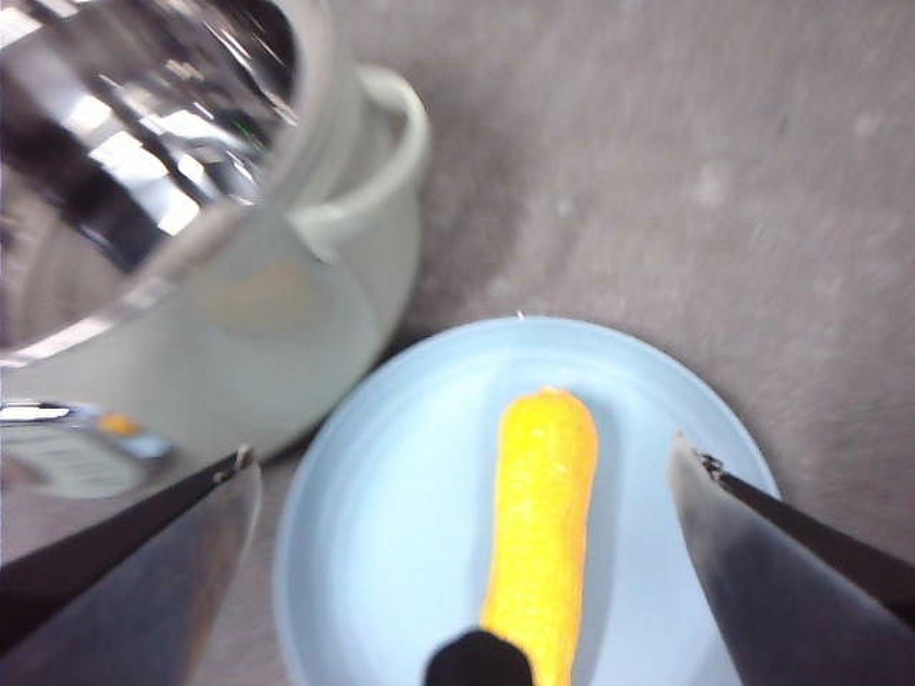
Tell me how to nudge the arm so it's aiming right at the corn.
1.1 inches right, then 3.1 inches down

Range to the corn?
Around 9.5 inches

